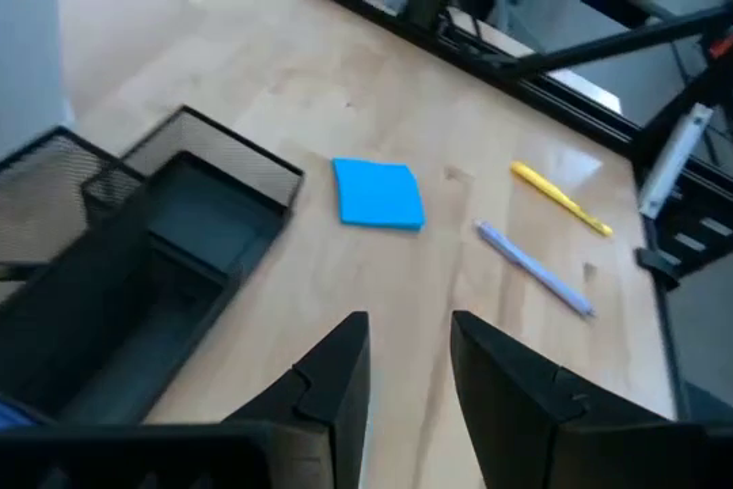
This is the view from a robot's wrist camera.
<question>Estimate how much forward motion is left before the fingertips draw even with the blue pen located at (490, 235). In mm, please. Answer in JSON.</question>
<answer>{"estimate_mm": 308}</answer>
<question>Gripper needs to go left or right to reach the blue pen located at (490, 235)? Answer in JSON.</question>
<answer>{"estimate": "right"}</answer>
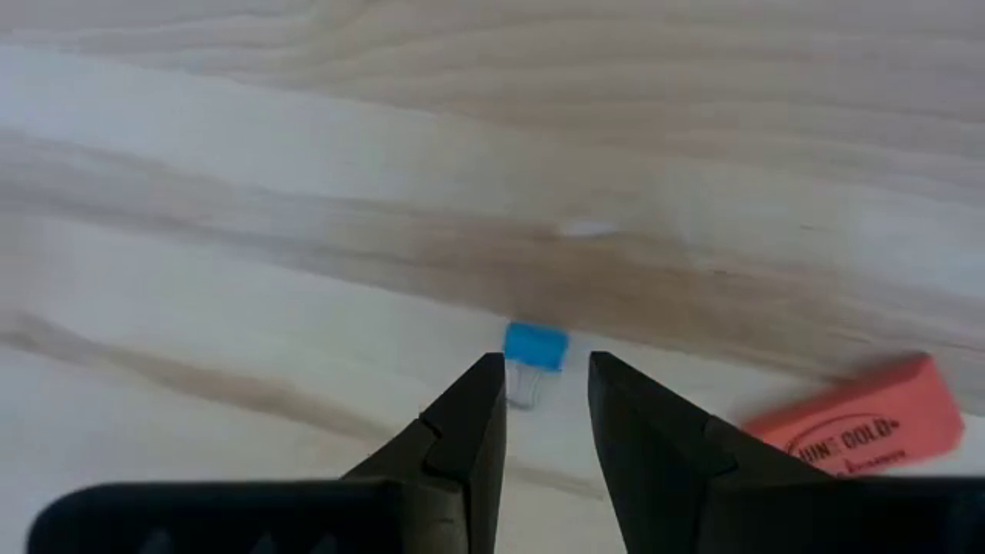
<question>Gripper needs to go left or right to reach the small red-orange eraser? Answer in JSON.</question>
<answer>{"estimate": "right"}</answer>
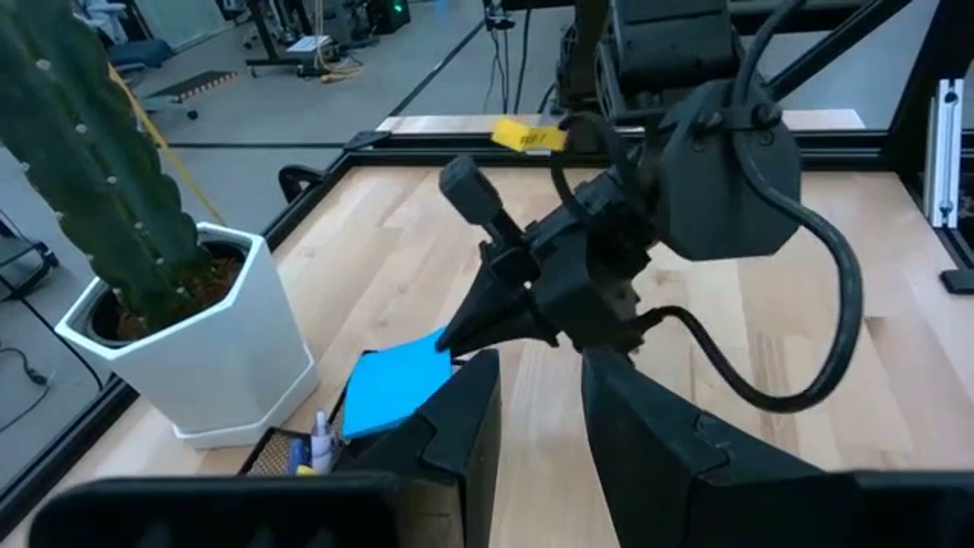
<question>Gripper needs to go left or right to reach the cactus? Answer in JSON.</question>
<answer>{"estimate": "left"}</answer>
